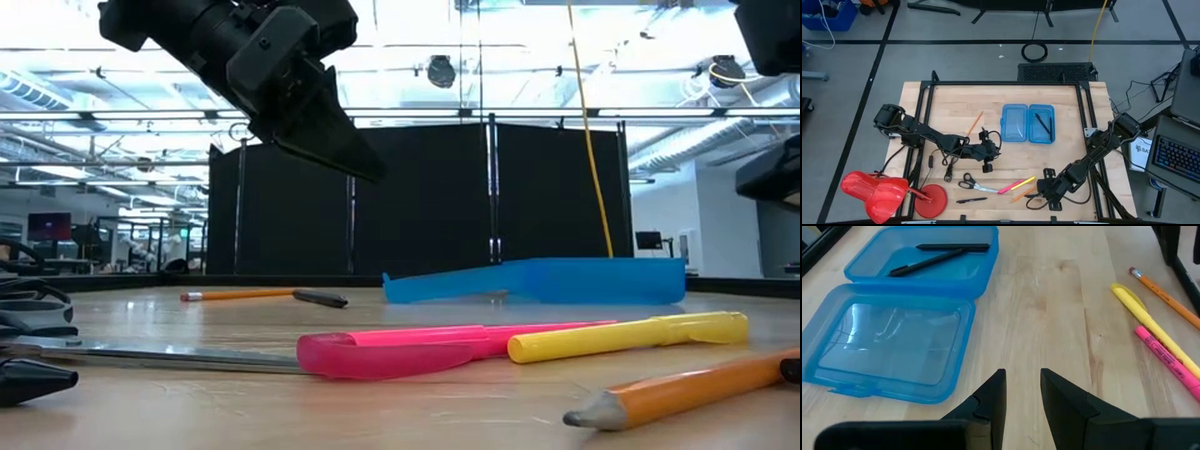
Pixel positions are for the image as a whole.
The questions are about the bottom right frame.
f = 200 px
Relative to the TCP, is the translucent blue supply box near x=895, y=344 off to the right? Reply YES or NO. NO
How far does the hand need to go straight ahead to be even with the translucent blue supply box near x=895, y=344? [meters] 0.137
